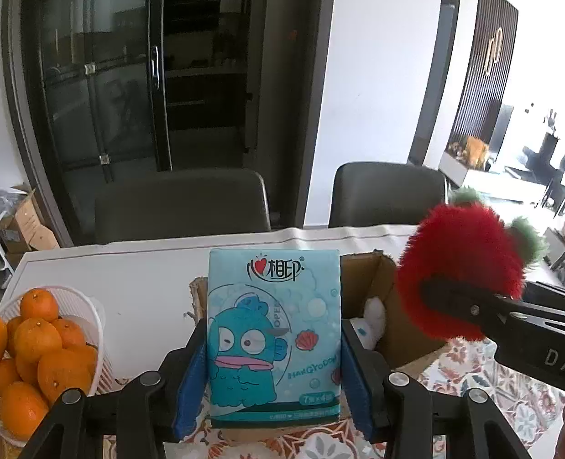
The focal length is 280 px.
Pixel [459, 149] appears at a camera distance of 2.257 metres.
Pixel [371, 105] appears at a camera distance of 1.279 metres.
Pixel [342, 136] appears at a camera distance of 1.363 metres.
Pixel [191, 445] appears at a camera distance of 0.251 metres.
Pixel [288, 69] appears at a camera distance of 1.300 metres.
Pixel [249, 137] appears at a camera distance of 1.539 metres.
